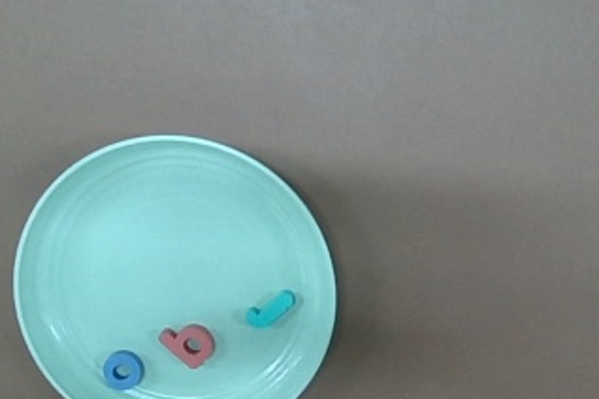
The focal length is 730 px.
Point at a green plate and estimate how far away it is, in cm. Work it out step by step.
Position in the image: (162, 234)
Endpoints: (31, 218), (319, 362)
Apparent size = √((319 − 31)² + (362 − 218)²) = 322 px
True size ≈ 19.6 cm
Depth = focal length × true size ÷ apparent size = 730 × 19.6 ÷ 322 = 44.4 cm
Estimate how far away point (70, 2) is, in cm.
43.4
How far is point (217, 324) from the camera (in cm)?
47.1
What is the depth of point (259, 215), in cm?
45.4
